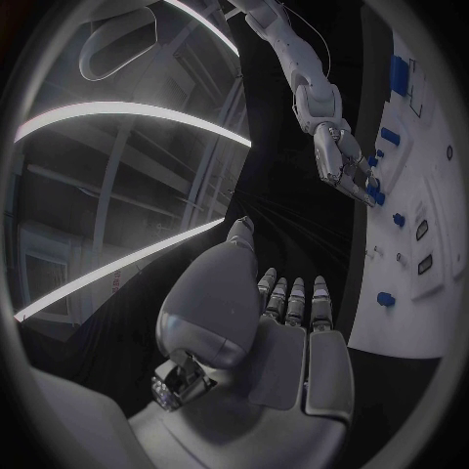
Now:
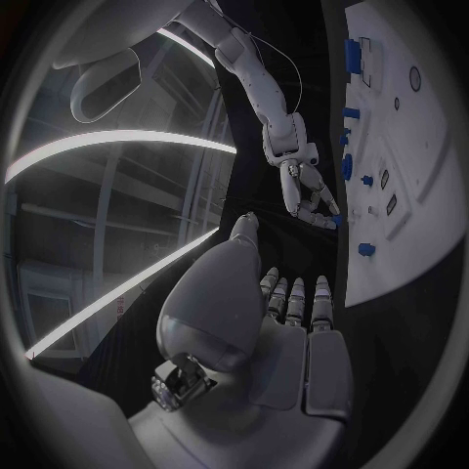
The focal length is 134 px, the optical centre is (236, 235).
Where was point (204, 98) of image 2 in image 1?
[224, 84]
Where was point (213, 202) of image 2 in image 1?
[221, 192]
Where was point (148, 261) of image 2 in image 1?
[149, 239]
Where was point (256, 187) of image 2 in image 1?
[267, 185]
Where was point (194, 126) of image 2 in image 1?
[211, 111]
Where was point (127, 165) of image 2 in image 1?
[138, 140]
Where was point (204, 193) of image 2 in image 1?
[213, 181]
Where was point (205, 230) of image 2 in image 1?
[210, 218]
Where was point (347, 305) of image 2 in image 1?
[350, 347]
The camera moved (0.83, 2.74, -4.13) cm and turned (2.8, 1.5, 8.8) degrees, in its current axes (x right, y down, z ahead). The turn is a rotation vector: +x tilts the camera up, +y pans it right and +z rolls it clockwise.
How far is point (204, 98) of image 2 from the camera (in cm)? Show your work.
Match in image 1: (224, 84)
Lens distortion: too large to triangulate
Depth by eye ≈ 231.5 cm
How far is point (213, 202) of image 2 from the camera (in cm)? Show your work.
Match in image 1: (221, 192)
Lens distortion: too large to triangulate
Depth by eye ≈ 260.7 cm
